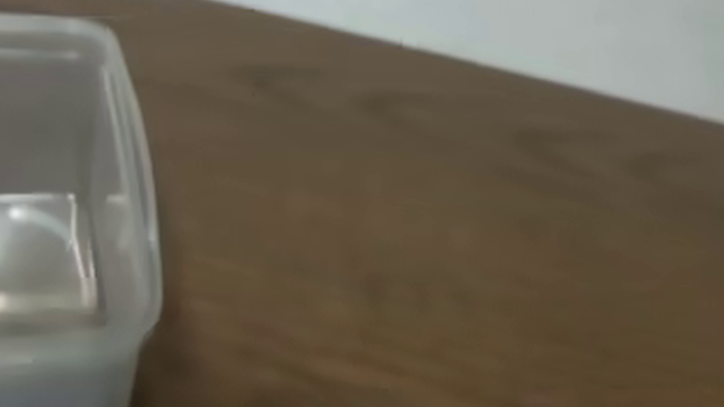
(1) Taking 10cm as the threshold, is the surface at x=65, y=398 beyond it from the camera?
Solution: yes
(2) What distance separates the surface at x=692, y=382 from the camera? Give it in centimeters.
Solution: 39.7
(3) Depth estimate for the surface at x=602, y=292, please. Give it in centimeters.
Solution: 43.7
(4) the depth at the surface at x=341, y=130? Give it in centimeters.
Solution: 49.9
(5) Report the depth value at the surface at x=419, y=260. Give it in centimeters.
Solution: 42.1
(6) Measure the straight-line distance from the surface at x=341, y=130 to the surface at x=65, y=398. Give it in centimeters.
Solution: 29.1
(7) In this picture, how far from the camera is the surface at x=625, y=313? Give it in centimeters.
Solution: 42.8
